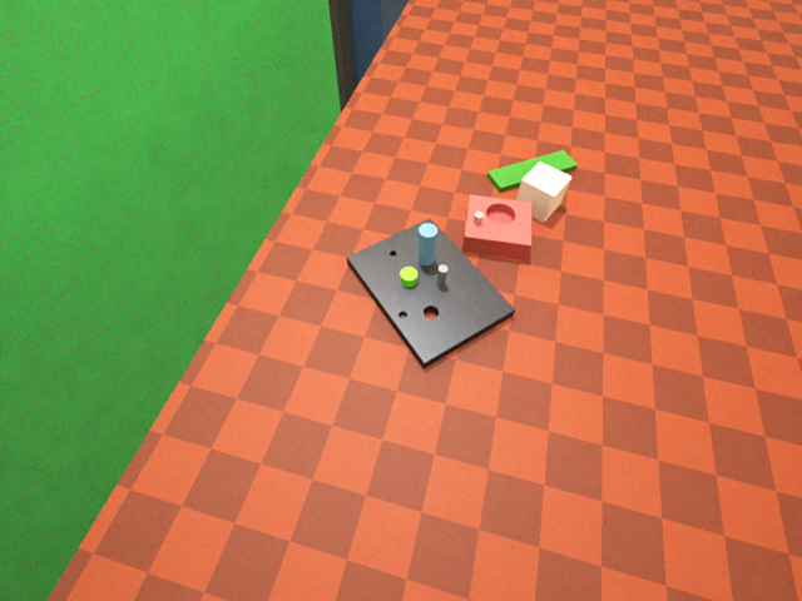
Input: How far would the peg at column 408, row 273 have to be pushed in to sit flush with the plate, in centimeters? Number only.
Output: 1
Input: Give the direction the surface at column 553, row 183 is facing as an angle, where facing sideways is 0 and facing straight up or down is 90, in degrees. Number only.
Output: 89
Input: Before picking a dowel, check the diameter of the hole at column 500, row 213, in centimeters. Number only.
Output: 3
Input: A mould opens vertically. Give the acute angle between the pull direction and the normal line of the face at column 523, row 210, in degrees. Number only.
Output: 0
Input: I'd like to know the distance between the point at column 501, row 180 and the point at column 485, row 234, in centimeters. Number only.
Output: 10
